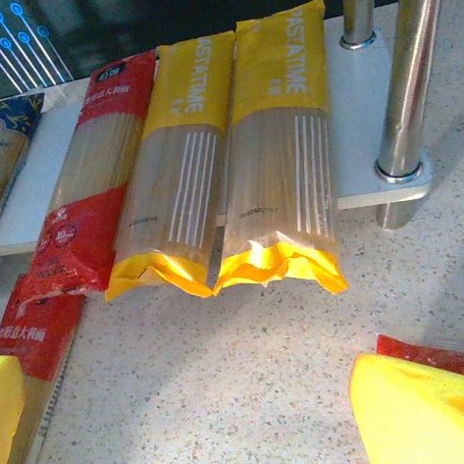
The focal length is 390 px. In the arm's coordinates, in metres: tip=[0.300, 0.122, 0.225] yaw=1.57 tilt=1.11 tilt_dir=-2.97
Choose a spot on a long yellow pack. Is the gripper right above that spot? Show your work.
Long yellow pack: at (169, 216)
Spot straight below the gripper: (290, 459)
Gap right in the image ≈ -0.050 m
Gap up in the image ≈ 0.145 m
Image right, in the arm's axes = (cos(yaw), sin(yaw)) = (cos(1.57), sin(1.57)) = (0.001, 1.000)
Image up, in the arm's axes = (-sin(yaw), cos(yaw)) = (-1.000, 0.001)
Move = gap right * image right + gap up * image up = -0.050 * (0.001, 1.000) + 0.145 * (-1.000, 0.001) = (-0.145, -0.050) m
Goal = tip + move = (0.300, 0.122) + (-0.145, -0.050) = (0.155, 0.072) m
Distance to move = sqrt((-0.145)^2 + (-0.050)^2) = 0.153 m
Lined up (within 0.02 m)? 0.153 >= 0.02, so no
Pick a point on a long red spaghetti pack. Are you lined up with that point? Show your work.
Long red spaghetti pack: at (75, 253)
Spot straight below the gripper: (290, 459)
Gap right in the image ≈ -0.122 m
Gap up in the image ≈ 0.127 m
Image right, in the arm's axes = (cos(yaw), sin(yaw)) = (cos(1.57), sin(1.57)) = (0.001, 1.000)
Image up, in the arm's axes = (-sin(yaw), cos(yaw)) = (-1.000, 0.001)
Move = gap right * image right + gap up * image up = -0.122 * (0.001, 1.000) + 0.127 * (-1.000, 0.001) = (-0.127, -0.122) m
Goal = tip + move = (0.300, 0.122) + (-0.127, -0.122) = (0.173, 0.000) m
Distance to move = sqrt((-0.127)^2 + (-0.122)^2) = 0.176 m
Lined up (within 0.02 m)? 0.176 >= 0.02, so no
